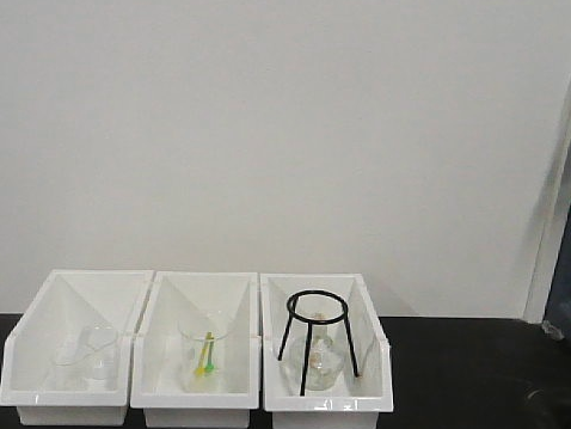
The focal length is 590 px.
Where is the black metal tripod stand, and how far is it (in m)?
(326, 292), 0.883 m
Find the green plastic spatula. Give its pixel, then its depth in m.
(209, 367), 0.824 m
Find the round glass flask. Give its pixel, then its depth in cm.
(326, 342), 81.4 cm
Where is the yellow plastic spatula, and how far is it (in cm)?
(201, 368), 82.2 cm
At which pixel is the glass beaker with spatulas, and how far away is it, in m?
(204, 357), 0.816 m
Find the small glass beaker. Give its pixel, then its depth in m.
(75, 354), 0.877 m
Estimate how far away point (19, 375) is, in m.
0.734
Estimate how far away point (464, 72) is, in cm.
83.2
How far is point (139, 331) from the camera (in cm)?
75.1
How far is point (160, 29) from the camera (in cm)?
81.0
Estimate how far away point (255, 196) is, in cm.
90.8
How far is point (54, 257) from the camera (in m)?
0.952
